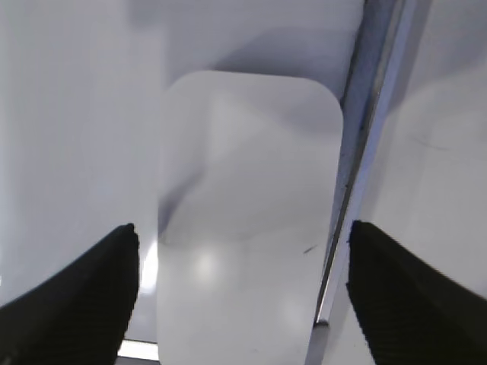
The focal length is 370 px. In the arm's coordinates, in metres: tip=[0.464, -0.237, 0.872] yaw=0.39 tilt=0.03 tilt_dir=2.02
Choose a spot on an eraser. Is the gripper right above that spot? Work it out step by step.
Eraser: at (247, 229)
Where the gripper would land: (240, 216)
Offset right in the image ≈ 0.002 m
Offset up in the image ≈ -0.005 m
Image right, in the arm's axes = (cos(yaw), sin(yaw)) = (cos(0.39), sin(0.39)) = (0.925, 0.380)
Image up, in the arm's axes = (-sin(yaw), cos(yaw)) = (-0.380, 0.925)
Move = offset right · image right + offset up · image up = 0.002 · (0.925, 0.380) + (-0.005) · (-0.380, 0.925) = (0.004, -0.004) m
Goal = tip + move = (0.464, -0.237) + (0.004, -0.004) = (0.468, -0.241) m
Length of the move = √(0.004² + (-0.004)²) = 0.006 m
Lined up (within 0.02 m)? 0.006 < 0.02, so yes
